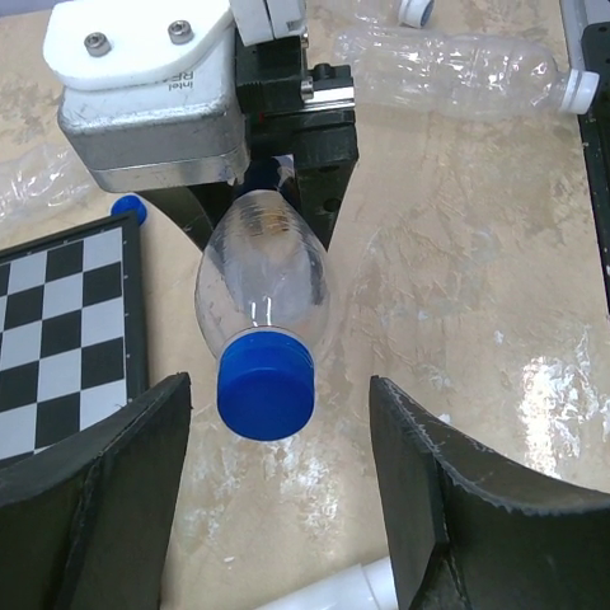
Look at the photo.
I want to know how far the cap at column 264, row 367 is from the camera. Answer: 5 inches
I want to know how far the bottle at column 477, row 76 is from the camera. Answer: 16 inches
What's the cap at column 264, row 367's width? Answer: 1 inch
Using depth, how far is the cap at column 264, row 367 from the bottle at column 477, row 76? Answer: 14 inches
